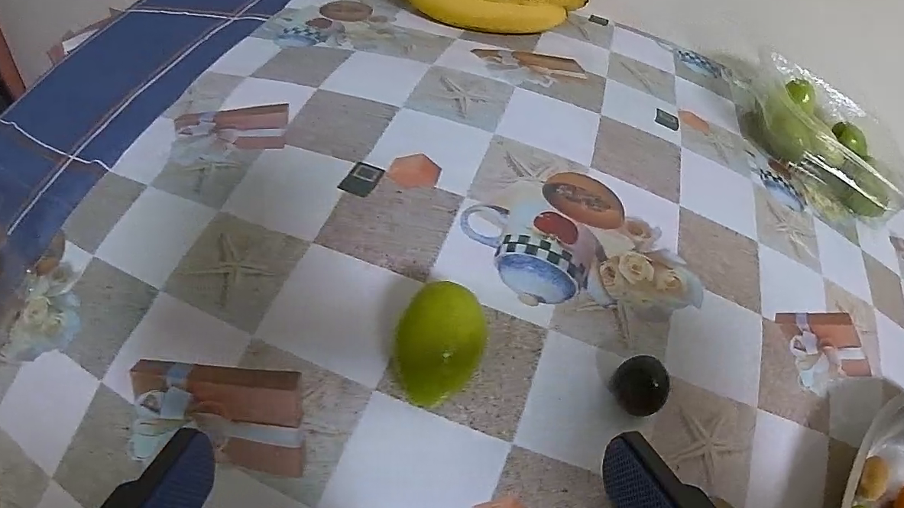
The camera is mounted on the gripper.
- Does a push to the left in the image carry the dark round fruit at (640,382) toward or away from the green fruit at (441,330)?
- toward
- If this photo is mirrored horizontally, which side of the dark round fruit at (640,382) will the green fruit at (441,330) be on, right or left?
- right
